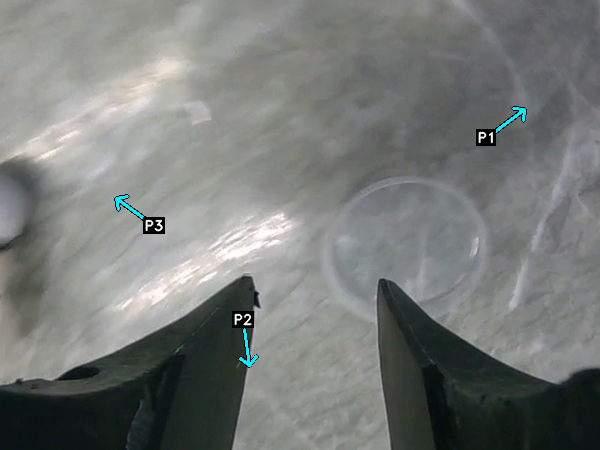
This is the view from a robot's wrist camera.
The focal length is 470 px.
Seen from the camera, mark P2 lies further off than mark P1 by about 5.2 centimetres.
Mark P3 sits 19.2 centimetres from the camera.
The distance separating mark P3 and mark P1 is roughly 16.2 centimetres.
